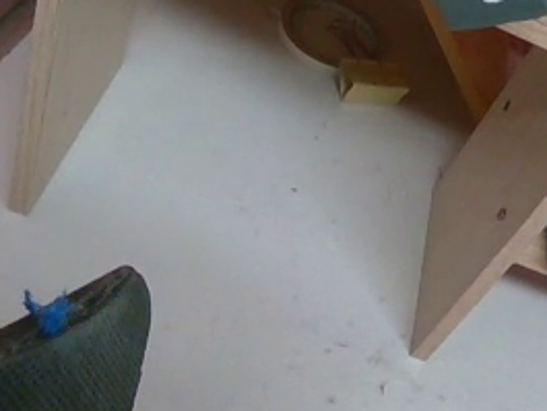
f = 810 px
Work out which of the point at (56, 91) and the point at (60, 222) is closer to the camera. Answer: The point at (56, 91)
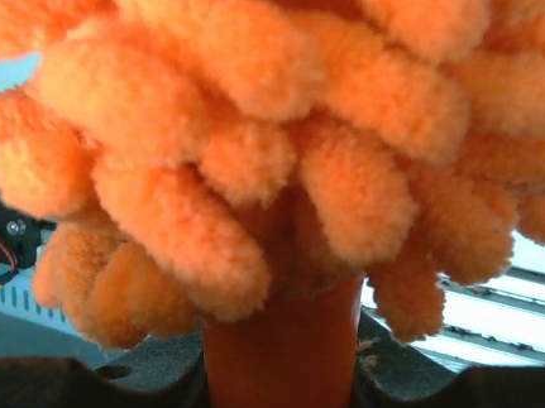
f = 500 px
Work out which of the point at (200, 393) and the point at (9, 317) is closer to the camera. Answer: The point at (200, 393)
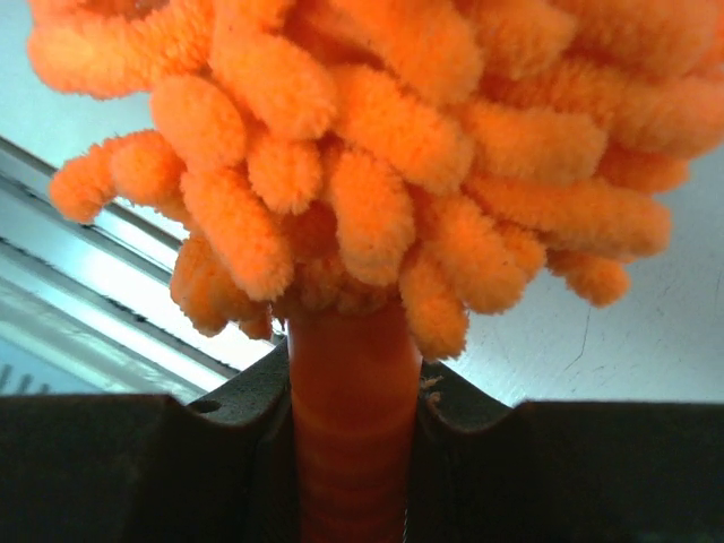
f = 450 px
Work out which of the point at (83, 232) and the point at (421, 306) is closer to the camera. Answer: The point at (421, 306)
